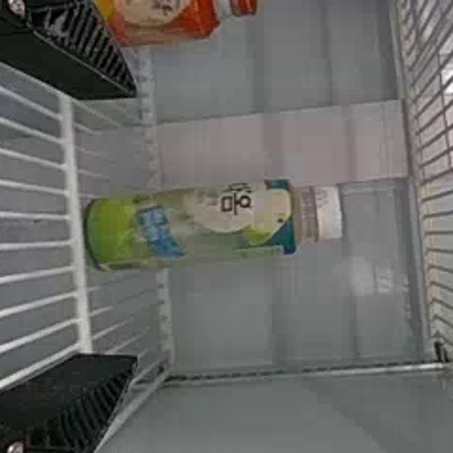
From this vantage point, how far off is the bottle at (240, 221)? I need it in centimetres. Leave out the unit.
27.4

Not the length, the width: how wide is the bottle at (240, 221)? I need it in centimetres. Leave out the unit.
4.8

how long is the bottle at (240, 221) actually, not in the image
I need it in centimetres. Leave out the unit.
17.6

